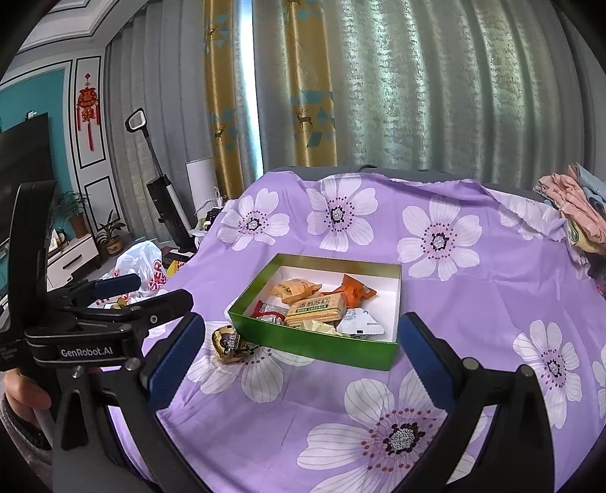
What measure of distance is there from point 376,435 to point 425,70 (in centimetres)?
115.1

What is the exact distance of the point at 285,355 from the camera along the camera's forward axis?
35.3 cm

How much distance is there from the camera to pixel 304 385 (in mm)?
300

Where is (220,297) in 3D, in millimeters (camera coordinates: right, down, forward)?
(-190, 111, 493)

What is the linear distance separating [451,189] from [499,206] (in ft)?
0.484

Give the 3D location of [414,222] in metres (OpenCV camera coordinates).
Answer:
(0.292, -0.066, 0.569)

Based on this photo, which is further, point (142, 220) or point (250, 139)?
point (142, 220)

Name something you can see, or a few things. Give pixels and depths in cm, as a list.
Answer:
- yellow cracker pack [316,308]: 38.9 cm
- green box [314,346]: 32.3 cm

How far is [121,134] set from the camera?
1430 mm

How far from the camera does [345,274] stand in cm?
47.1

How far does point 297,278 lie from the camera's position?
1.614ft

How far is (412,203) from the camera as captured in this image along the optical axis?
1.866 feet

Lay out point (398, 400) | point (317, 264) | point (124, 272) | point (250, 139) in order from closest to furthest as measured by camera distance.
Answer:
point (398, 400) → point (317, 264) → point (124, 272) → point (250, 139)

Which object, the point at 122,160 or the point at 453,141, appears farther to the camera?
the point at 122,160

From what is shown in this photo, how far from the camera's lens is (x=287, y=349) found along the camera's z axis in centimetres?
35.2

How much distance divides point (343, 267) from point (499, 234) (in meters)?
0.420

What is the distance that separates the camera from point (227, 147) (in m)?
1.186

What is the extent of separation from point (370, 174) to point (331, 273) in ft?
1.021
